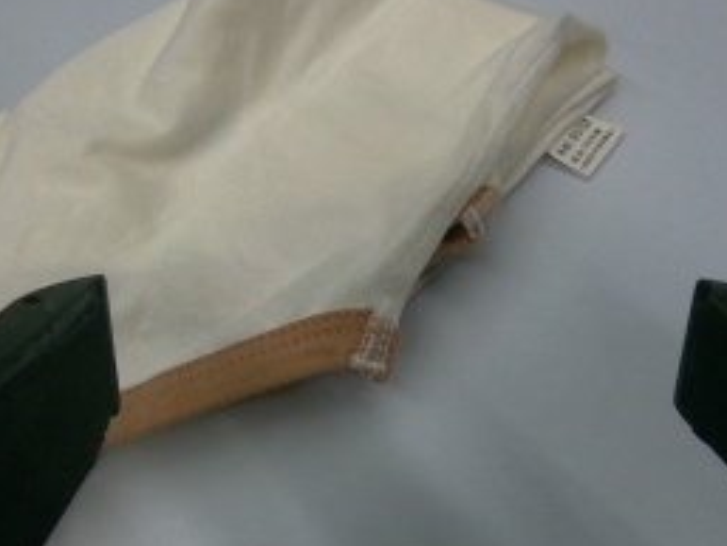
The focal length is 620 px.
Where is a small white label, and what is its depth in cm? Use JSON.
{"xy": [586, 142], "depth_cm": 16.8}
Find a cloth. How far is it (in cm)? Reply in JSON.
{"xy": [213, 165], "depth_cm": 18.4}
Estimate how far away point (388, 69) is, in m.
0.19
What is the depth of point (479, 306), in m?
0.15
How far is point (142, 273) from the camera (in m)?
0.17
